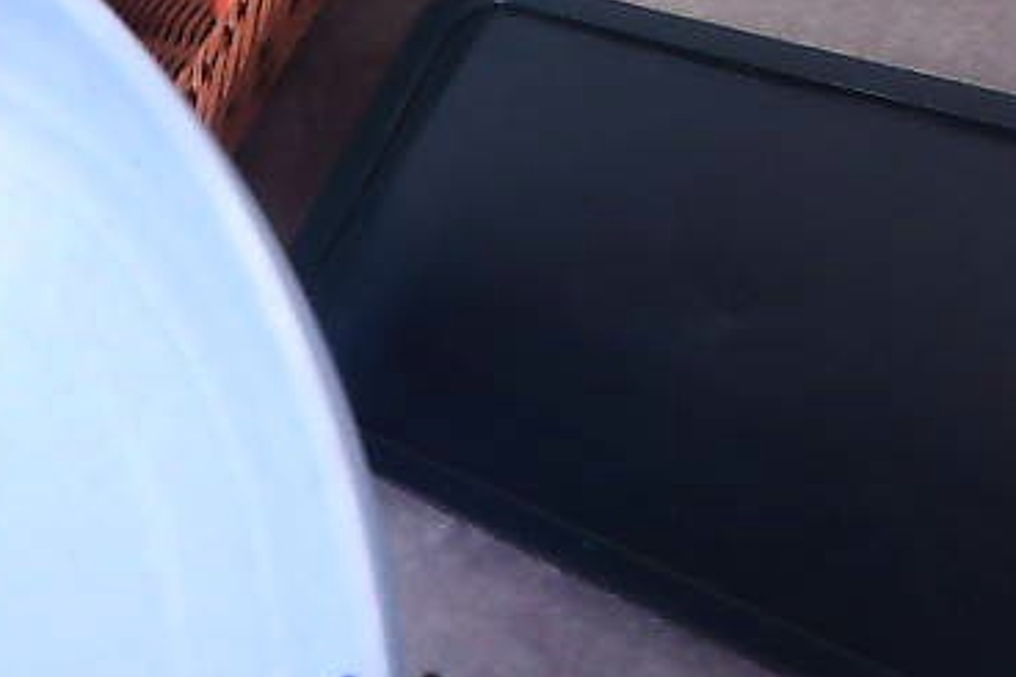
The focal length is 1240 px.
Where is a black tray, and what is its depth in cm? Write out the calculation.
Position in the image: (843, 355)
Opposite edges: (720, 635), (858, 63)
Size in the image = sqrt((858 - 720)^2 + (635 - 63)^2) = 588 px
True size: about 16.6 cm
Distance = focal length * true size / size in the image = 1240 * 16.6 / 588 = 35.0 cm
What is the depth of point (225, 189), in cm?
11.8
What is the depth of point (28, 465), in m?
0.167
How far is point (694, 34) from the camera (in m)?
0.373
